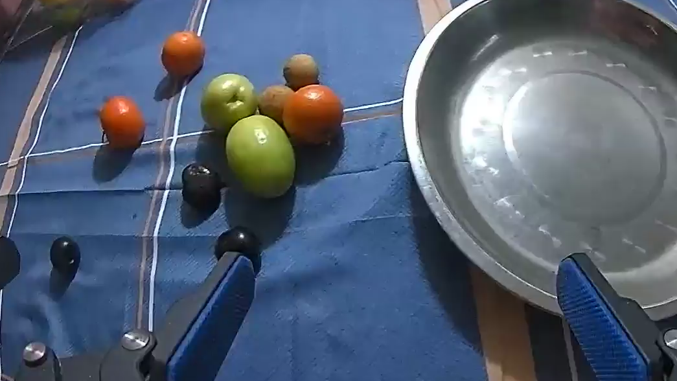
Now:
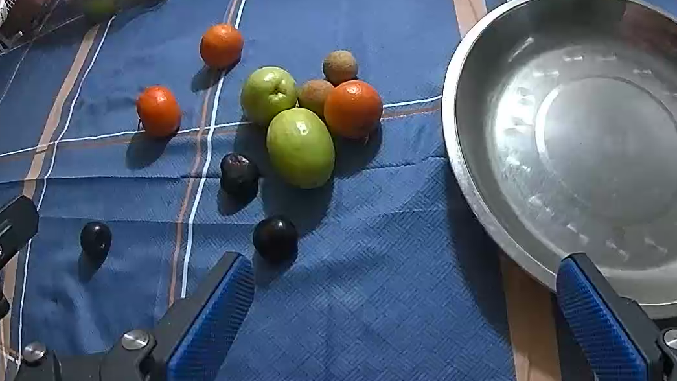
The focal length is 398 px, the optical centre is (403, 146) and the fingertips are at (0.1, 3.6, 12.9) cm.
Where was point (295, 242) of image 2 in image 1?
[258, 254]
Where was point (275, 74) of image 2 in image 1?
[233, 81]
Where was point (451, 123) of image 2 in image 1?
[412, 126]
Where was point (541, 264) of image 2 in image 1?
[510, 270]
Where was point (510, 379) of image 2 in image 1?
out of view
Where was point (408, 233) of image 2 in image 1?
[372, 241]
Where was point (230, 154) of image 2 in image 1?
[192, 165]
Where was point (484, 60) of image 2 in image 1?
[448, 59]
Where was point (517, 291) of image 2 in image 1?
[489, 297]
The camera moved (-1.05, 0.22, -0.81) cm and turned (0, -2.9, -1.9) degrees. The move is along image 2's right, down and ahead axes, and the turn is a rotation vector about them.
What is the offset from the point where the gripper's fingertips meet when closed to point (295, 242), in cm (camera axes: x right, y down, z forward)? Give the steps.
In image 1: (258, 254)
Lens distortion: too large to triangulate
Depth by eye ≈ 21.6 cm
Right of the camera ≈ -6.1 cm
Down from the camera ≈ 5.5 cm
From the fingertips = (right, down, depth) - fingertips = (-6.1, 5.5, 21.6) - (0.1, 3.6, 12.9) = (-6.2, 1.9, 8.7) cm
Between the fingers? no
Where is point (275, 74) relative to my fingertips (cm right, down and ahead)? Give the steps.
In image 1: (233, 81)
Lens distortion: too large to triangulate
Depth by eye ≈ 24.3 cm
Right of the camera ≈ -8.2 cm
Down from the camera ≈ -4.6 cm
From the fingertips = (right, down, depth) - fingertips = (-8.2, -4.6, 24.3) - (0.1, 3.6, 12.9) = (-8.3, -8.2, 11.4) cm
Between the fingers? no
